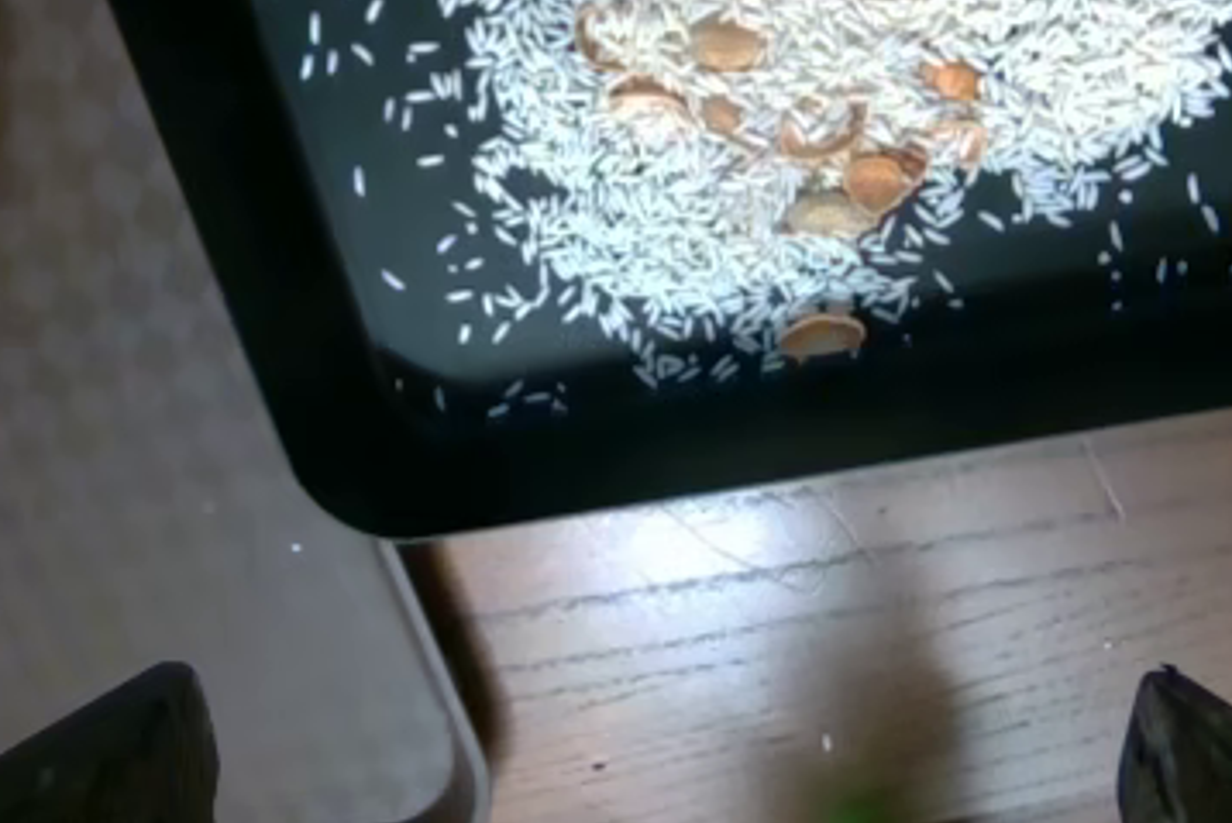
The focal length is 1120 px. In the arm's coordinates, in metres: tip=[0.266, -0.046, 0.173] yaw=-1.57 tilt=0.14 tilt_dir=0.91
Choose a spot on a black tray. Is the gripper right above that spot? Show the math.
Black tray: at (1071, 349)
Where the gripper would land: (743, 247)
Offset right in the picture ≈ 0.078 m
Offset up in the picture ≈ -0.020 m
Picture right, in the arm's axes = (cos(yaw), sin(yaw)) = (cos(-1.57), sin(-1.57)) = (0.001, -1.000)
Picture up, in the arm's axes = (-sin(yaw), cos(yaw)) = (1.000, 0.001)
Move = offset right × picture right + offset up × picture up = 0.078 × (0.001, -1.000) + (-0.020) × (1.000, 0.001) = (-0.020, -0.078) m
Goal = tip + move = (0.266, -0.046) + (-0.020, -0.078) = (0.246, -0.124) m
Length of the move = √((-0.020)² + (-0.078)²) = 0.081 m
Lined up (within 0.02 m)? 0.081 ≥ 0.02, so no
